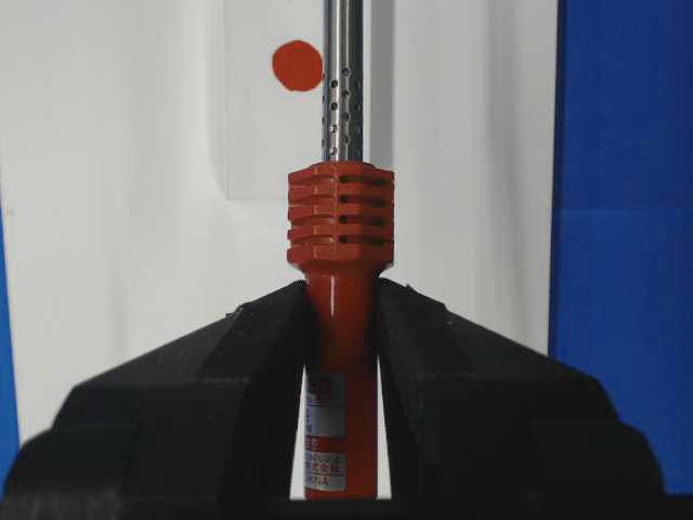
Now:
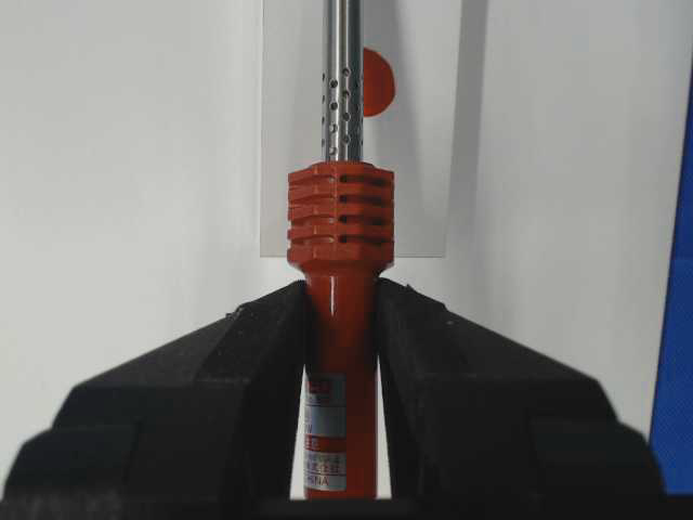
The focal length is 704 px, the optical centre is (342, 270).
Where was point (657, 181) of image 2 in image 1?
[546, 149]
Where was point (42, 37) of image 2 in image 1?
[70, 45]
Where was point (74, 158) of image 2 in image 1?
[94, 137]
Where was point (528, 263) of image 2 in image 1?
[449, 215]
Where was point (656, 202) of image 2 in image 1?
[547, 165]
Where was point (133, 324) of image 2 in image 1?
[140, 267]
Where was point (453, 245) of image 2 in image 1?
hidden
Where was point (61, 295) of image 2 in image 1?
[83, 244]
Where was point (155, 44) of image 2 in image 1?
[156, 50]
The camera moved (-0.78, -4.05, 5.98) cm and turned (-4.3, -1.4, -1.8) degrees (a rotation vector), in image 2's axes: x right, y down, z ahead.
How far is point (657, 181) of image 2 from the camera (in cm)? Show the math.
In image 1: (546, 149)
Lens distortion: small
With the camera's turn undone = (546, 149) rotated by (4.3, 1.4, 1.8) degrees = (573, 100)
Disparity in x = 573 - 657 = -84 px
Pixels from centre = 573 - 342 = 231 px
Depth = (focal length * move right - pixels from centre * move ahead) / disparity = (704 * (-0.78) - 231 * 5.98) / (-84) = (-549.12 - 1381.38) / (-84) = -1930.5 / (-84) = 23.0 cm
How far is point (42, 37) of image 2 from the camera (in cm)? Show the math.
In image 1: (70, 45)
Lens distortion: small
With the camera's turn undone = (70, 45) rotated by (4.3, 1.4, 1.8) degrees = (90, -21)
Disparity in y = -21 - 37 = -58 px
Pixels from centre = -21 - 270 = -291 px
Depth = (focal length * move down - pixels from centre * move ahead) / disparity = (704 * (-4.05) - (-291) * 5.98) / (-58) = (-2851.2 - (-1740.18)) / (-58) = -1111.02 / (-58) = 19.2 cm
